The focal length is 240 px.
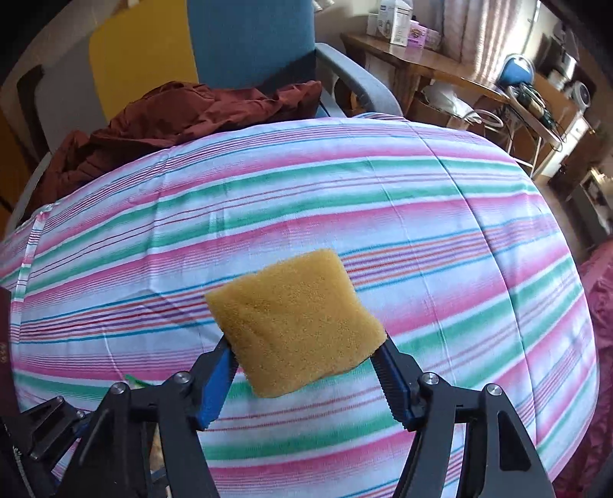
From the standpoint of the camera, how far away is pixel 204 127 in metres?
0.272

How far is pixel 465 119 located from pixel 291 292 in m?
0.867

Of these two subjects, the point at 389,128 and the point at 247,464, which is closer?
the point at 247,464

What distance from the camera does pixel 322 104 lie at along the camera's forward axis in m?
0.640

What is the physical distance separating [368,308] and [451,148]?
27.2cm

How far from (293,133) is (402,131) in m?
0.150

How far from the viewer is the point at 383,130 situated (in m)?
0.261

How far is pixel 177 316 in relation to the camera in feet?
0.534

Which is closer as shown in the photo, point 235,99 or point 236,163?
point 236,163

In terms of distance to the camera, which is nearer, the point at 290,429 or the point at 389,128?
the point at 290,429

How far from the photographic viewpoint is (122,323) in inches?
6.22

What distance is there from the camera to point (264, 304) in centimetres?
9.8

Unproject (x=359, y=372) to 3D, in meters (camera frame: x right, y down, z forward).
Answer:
(0.037, 0.071, 0.147)

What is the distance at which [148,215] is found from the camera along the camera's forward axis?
204mm

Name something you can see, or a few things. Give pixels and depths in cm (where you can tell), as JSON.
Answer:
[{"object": "dark red garment", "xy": [184, 114], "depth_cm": 30.3}, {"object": "yellow sponge", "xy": [297, 321], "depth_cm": 9.3}, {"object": "blue chair", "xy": [249, 41]}]

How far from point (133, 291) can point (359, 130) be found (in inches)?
12.12

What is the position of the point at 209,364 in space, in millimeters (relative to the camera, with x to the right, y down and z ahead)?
(-38, 39, 84)

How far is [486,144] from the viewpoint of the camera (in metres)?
0.275
